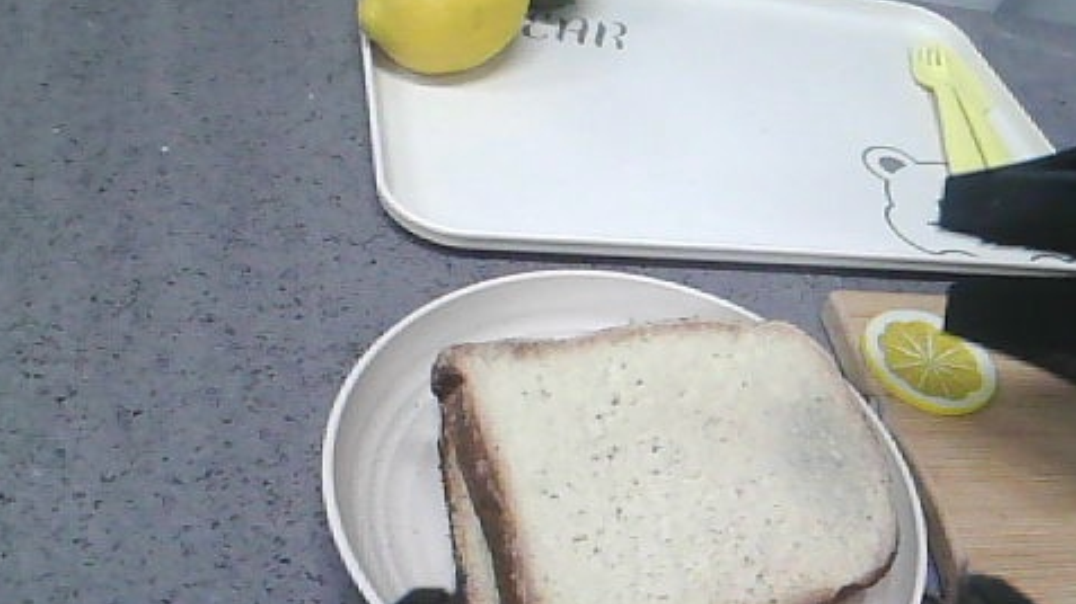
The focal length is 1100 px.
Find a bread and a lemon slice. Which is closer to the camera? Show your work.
Bread: pixel (680, 483), depth ≈ 33.3 cm
Lemon slice: pixel (935, 370), depth ≈ 44.9 cm
Comparison: 33.3 < 44.9
Closer: bread
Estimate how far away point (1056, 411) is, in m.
0.457
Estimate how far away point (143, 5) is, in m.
0.503
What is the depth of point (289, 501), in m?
0.345
